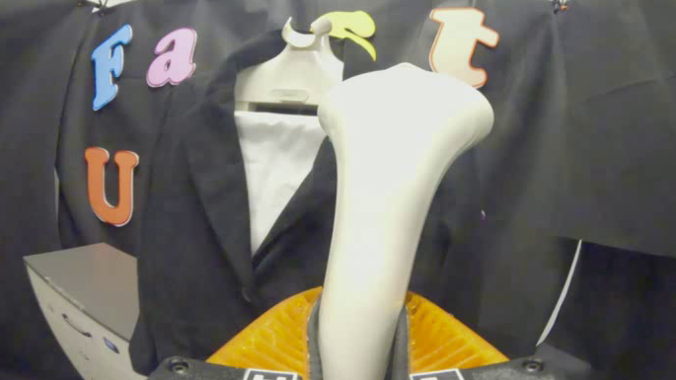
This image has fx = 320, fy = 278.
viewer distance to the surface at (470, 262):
29 centimeters
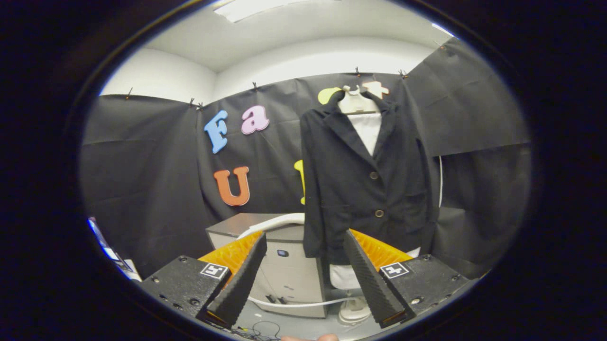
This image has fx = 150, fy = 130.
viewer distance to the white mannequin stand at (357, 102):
46 centimeters
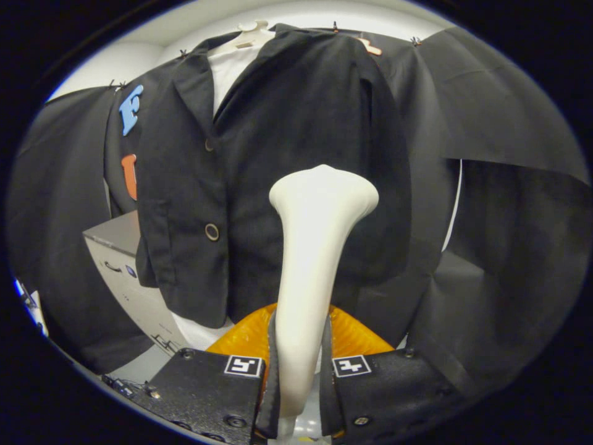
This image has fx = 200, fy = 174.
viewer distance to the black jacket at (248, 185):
21 centimeters
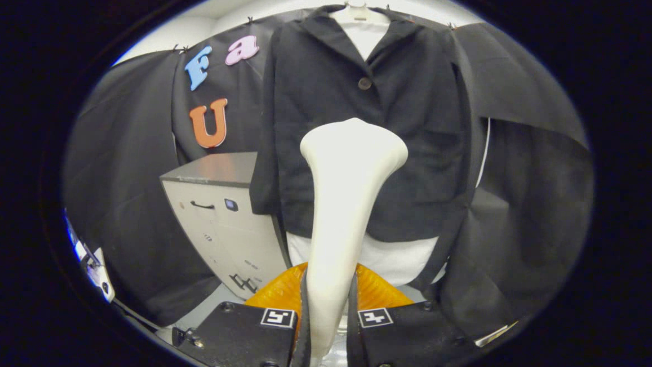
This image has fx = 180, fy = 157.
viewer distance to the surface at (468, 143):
26 centimeters
